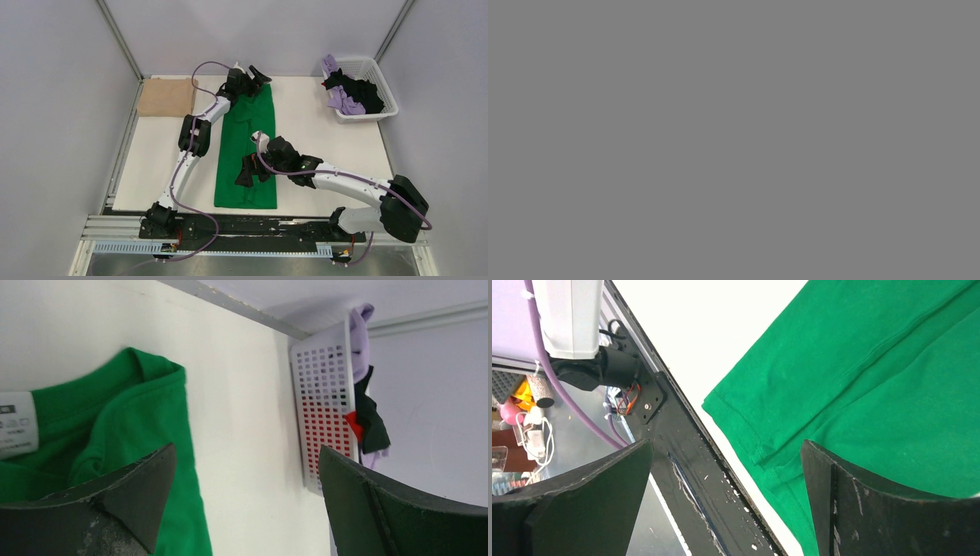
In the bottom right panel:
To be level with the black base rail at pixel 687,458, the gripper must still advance 10 cm.
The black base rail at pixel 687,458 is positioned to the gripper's left.
